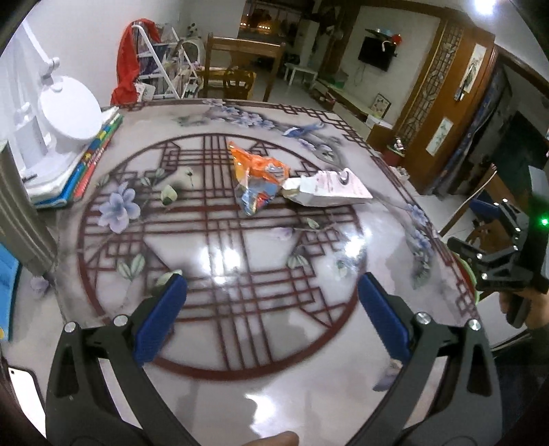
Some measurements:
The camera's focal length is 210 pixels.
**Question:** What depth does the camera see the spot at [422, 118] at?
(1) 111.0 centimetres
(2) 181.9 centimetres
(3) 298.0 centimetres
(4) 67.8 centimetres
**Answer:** 2

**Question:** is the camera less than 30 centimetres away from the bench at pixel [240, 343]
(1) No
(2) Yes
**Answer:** 2

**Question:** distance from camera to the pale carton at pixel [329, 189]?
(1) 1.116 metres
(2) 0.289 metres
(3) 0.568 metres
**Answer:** 2

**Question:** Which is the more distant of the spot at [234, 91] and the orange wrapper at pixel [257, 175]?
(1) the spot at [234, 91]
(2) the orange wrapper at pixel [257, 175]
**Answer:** 1

